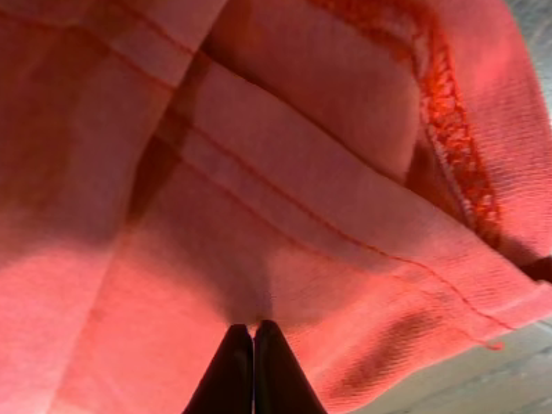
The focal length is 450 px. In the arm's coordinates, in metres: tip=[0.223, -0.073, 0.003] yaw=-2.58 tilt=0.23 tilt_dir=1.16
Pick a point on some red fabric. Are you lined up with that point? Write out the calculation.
Red fabric: at (170, 141)
Spot straight below the gripper: (260, 317)
Gap right in the picture ~ -0.018 m
Gap up in the picture ~ 0.042 m
Picture right, in the arm's axes = (cos(yaw), sin(yaw)) = (cos(-2.58), sin(-2.58)) = (-0.846, -0.533)
Picture up, in the arm's axes = (-sin(yaw), cos(yaw)) = (0.533, -0.846)
Move = gap right * picture right + gap up * picture up = -0.018 * (-0.846, -0.533) + 0.042 * (0.533, -0.846) = (0.038, -0.026) m
Goal = tip + move = (0.223, -0.073) + (0.038, -0.026) = (0.261, -0.099) m
Length of the move = sqrt(0.038**2 + (-0.026)**2) = 0.046 m
Lined up (within 0.02 m)? 0.046 >= 0.02, so no
